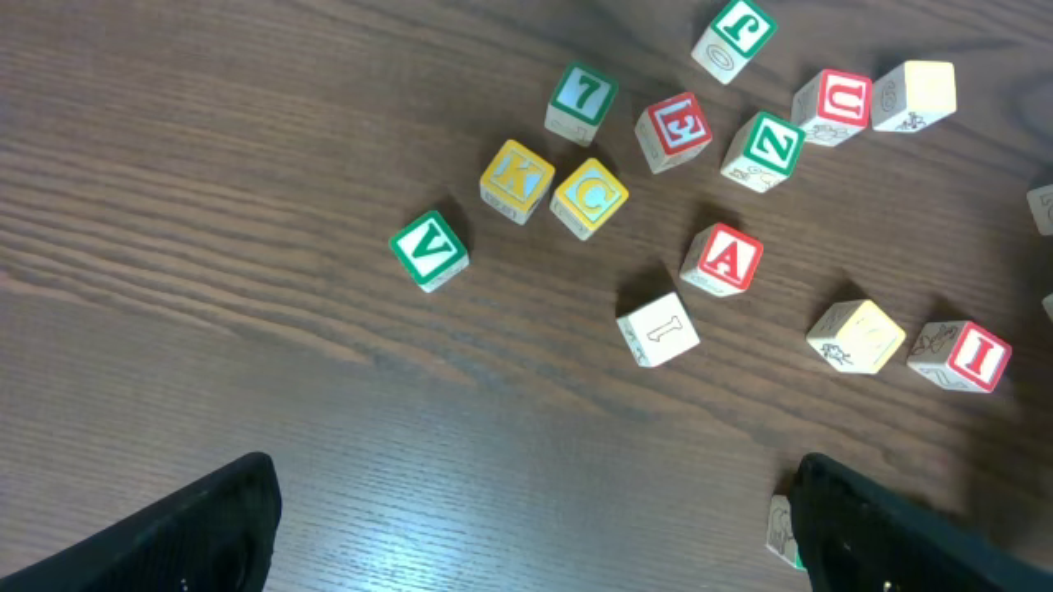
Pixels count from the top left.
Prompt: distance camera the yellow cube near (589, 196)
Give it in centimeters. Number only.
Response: 28.3

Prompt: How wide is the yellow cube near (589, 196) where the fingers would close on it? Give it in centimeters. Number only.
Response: 3.7

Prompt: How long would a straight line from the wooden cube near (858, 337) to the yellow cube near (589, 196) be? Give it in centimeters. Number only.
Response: 16.3

